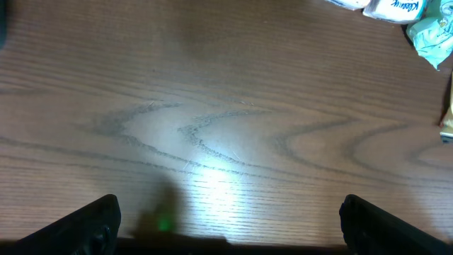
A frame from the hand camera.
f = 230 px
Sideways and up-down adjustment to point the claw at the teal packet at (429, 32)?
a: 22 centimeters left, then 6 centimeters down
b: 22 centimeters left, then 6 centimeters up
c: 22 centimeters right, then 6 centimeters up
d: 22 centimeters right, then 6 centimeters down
c
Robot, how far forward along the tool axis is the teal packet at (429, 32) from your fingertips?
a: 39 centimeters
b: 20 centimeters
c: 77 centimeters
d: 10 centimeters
b
